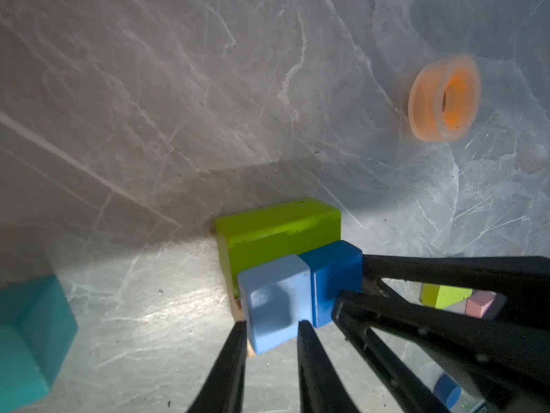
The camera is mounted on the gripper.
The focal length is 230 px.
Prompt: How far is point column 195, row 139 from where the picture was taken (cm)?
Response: Point column 195, row 139 is at a depth of 11.0 centimetres.

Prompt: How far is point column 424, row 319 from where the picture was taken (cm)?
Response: Point column 424, row 319 is at a depth of 8.0 centimetres.

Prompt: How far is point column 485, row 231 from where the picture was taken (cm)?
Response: Point column 485, row 231 is at a depth of 25.6 centimetres.

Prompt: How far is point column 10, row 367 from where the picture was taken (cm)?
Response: Point column 10, row 367 is at a depth of 7.5 centimetres.

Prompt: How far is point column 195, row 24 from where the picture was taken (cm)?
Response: Point column 195, row 24 is at a depth of 10.0 centimetres.

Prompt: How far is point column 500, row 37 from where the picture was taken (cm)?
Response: Point column 500, row 37 is at a depth of 19.1 centimetres.

